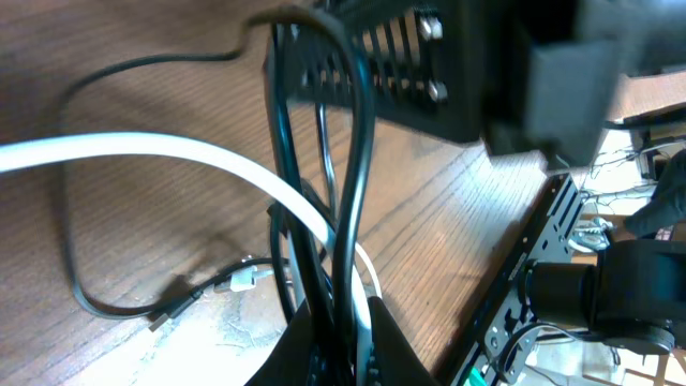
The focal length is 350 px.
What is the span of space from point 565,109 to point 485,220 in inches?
13.04

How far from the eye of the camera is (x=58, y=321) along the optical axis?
17.9 cm

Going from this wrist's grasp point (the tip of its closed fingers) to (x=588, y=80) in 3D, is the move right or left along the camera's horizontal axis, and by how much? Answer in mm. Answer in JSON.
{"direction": "right", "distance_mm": 61}

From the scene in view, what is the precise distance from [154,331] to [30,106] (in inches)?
5.55

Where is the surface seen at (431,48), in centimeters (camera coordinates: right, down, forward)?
(2.6, -4.3, 10.3)

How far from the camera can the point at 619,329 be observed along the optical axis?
0.29m

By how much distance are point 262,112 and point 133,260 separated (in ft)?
0.43

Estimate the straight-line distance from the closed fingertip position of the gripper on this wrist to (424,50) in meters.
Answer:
0.08

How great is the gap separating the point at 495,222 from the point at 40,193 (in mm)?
412

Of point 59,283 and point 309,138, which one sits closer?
point 59,283

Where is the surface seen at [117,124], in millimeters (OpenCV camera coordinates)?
(-136, -41, 206)

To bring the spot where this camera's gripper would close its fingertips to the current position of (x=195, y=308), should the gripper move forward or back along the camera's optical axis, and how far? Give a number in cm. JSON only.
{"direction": "forward", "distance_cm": 12.2}

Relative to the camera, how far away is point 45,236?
18.1 centimetres

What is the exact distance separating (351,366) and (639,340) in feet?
1.03

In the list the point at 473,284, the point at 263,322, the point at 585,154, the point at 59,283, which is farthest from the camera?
the point at 473,284

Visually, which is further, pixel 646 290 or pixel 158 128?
pixel 646 290

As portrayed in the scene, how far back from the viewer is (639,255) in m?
0.28

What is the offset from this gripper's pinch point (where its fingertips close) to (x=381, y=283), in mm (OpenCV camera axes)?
(32, 44, 207)

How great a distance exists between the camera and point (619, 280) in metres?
0.29

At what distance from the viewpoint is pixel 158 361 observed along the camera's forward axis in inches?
7.94

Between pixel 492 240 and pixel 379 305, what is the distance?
35.6cm

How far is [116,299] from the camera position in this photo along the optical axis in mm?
194

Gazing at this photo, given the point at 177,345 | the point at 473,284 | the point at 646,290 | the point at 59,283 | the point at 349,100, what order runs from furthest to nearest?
the point at 473,284, the point at 646,290, the point at 177,345, the point at 59,283, the point at 349,100

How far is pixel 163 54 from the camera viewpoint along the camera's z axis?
0.23m

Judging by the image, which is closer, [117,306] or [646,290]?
[117,306]

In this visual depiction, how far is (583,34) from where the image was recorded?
0.08 meters

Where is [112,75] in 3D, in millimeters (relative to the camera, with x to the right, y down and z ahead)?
(-141, -71, 208)
